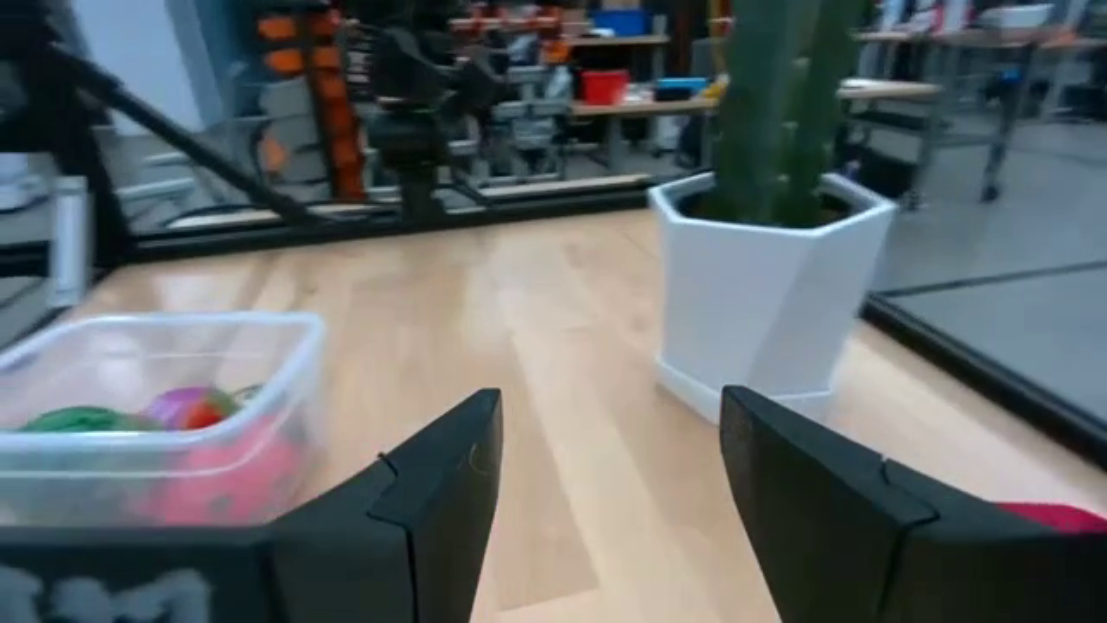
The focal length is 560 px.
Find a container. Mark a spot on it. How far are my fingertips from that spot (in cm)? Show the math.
Where the fingertips would meet: at (609, 409), depth ≈ 10.9 cm
Container: at (606, 83), depth ≈ 230.6 cm
Ahead = object depth - fingertip depth = 230.6 - 10.9 = 219.7 cm
Right of the fingertips ≈ 20.0 cm
Down from the fingertips ≈ -96.8 cm
Total distance = sqrt(ahead^2 + right^2 + down^2) = sqrt(219.7^2 + 20.0^2 + (-96.8)^2) = 240.9 cm
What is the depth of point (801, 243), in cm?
28.1
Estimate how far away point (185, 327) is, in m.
0.34
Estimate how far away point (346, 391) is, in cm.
40.6
